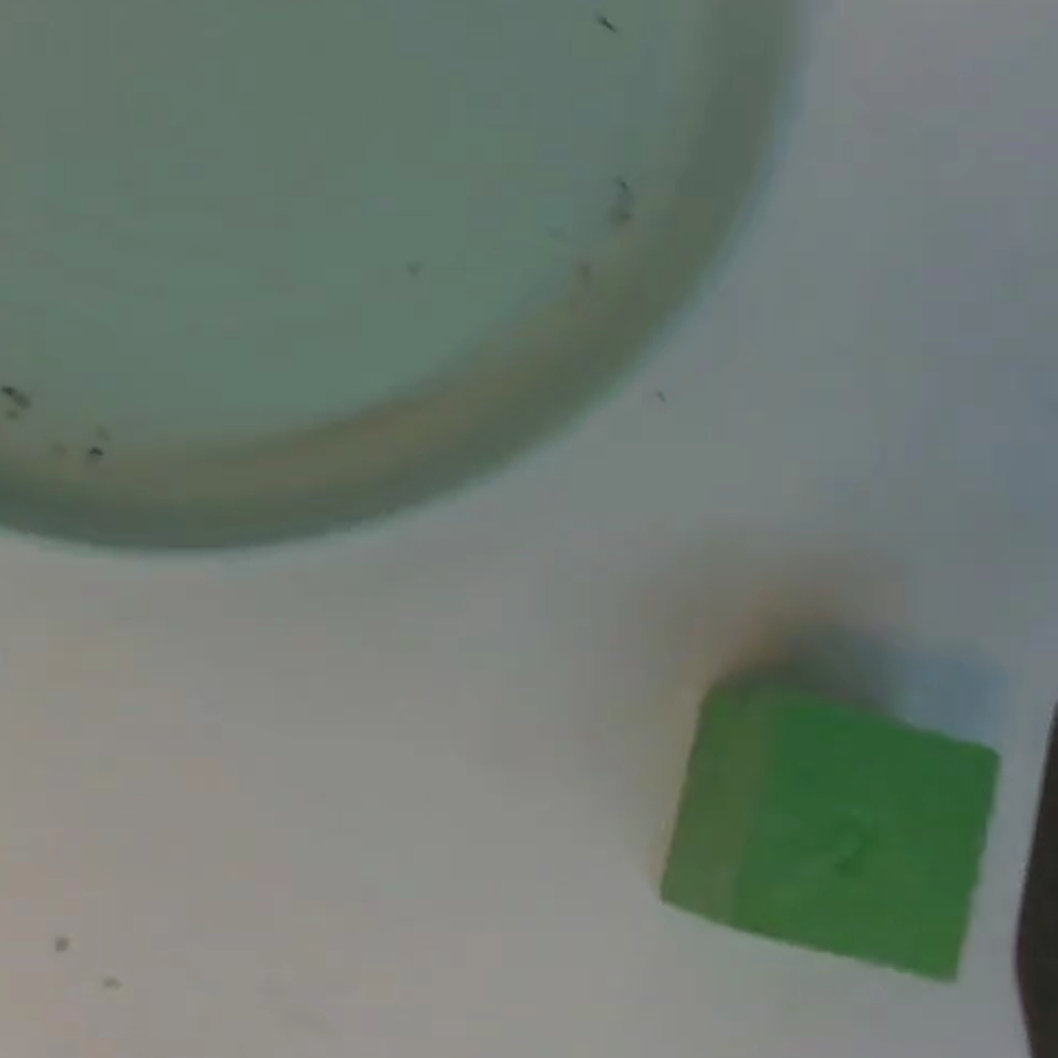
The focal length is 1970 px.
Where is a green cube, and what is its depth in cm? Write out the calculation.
Position in the image: (840, 798)
Edges: (687, 788), (981, 859)
Apparent span = √((981 - 687)² + (859 - 788)²) = 302 px
Physical span ≈ 4.3 cm
Distance from the camera = focal length · physical span / apparent span = 1970 · 4.3 / 302 = 28.0 cm
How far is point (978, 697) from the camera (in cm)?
32.1
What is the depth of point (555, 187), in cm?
31.4
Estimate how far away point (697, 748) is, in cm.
30.6
